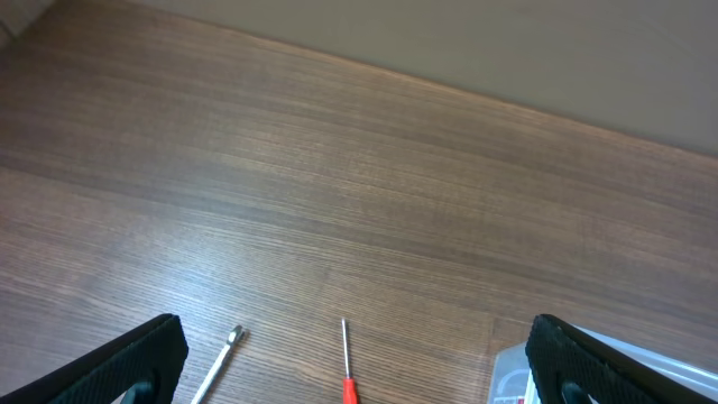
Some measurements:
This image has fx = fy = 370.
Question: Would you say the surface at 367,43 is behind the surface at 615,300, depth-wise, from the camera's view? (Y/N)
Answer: Y

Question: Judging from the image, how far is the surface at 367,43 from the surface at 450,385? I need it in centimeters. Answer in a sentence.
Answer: The 3D distance between the surface at 367,43 and the surface at 450,385 comes to 40.0 cm.

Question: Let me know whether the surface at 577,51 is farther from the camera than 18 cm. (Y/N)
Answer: Y

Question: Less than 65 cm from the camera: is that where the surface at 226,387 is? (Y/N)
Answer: Y

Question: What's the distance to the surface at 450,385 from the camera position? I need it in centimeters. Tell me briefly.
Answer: The surface at 450,385 is at a depth of 31.8 cm.

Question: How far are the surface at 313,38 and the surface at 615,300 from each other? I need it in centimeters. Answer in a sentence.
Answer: The segment joining the surface at 313,38 and the surface at 615,300 has a length of 46.6 cm.

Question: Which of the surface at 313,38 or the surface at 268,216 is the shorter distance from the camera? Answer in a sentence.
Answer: Weighing the surface at 313,38 against the surface at 268,216 for camera distance, the nearer is the surface at 268,216.

